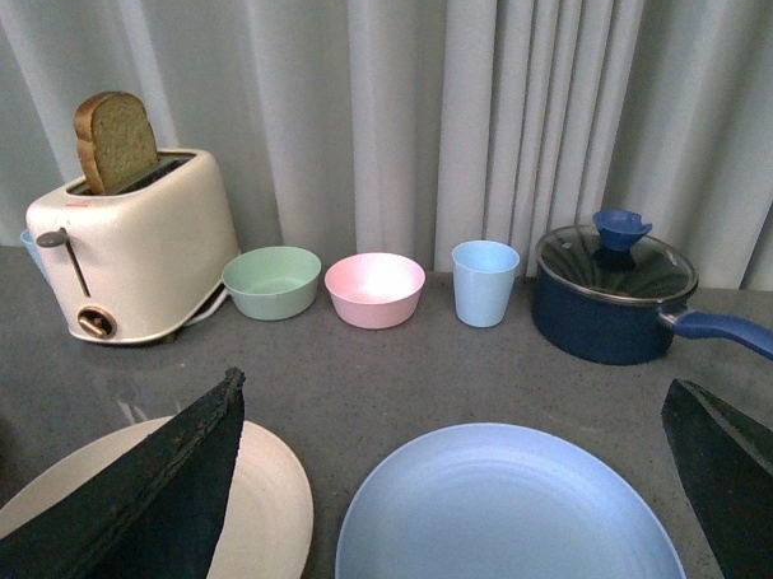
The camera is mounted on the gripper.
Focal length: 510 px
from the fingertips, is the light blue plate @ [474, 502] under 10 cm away No
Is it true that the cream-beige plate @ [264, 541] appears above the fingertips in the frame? No
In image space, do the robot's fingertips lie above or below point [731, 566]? Above
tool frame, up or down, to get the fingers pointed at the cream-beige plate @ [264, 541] down
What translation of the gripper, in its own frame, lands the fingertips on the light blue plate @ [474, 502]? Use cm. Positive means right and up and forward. 4.2, -27.0, 17.3
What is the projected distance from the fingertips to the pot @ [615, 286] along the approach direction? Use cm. 35.6
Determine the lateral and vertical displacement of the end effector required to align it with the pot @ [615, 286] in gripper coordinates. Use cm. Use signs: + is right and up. 19.7, -18.7
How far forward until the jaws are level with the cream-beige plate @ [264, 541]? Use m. 0.136
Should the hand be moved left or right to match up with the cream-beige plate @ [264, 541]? left
